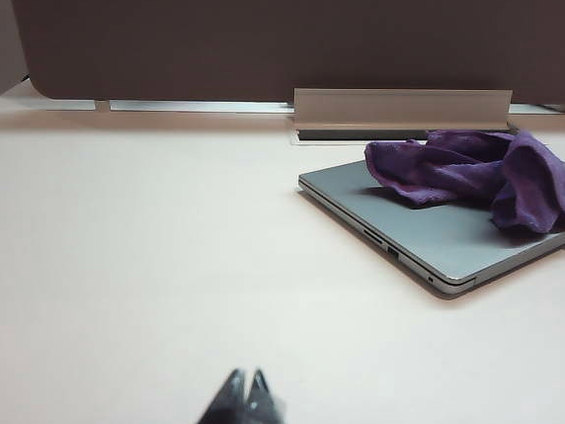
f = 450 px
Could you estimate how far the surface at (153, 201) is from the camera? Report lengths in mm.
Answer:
491
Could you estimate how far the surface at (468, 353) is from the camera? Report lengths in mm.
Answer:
309
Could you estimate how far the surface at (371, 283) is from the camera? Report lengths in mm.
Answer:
375
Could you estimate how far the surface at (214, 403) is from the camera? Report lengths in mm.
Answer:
270
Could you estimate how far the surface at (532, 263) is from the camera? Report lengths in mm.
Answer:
406
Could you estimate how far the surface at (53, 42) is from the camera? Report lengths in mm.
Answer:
693
